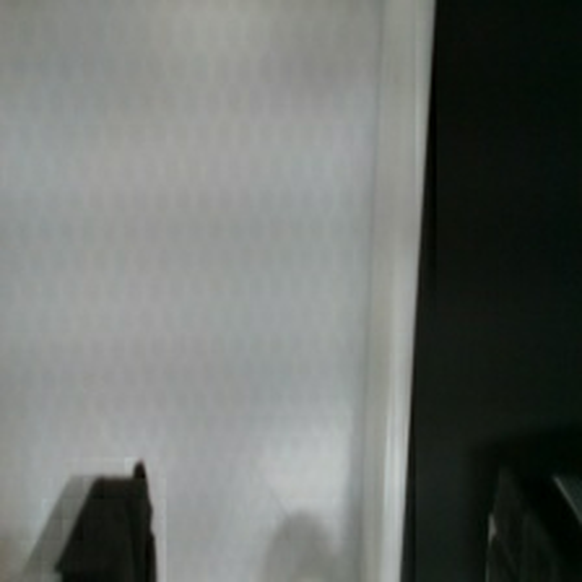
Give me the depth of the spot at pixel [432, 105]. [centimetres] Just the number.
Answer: 15.2
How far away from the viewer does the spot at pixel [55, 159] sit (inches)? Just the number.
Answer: 5.8
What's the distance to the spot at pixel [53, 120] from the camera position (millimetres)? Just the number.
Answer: 144
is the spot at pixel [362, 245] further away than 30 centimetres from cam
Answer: no
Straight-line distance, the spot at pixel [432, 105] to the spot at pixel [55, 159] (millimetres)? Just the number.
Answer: 136
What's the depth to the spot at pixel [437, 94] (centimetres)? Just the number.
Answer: 15.1
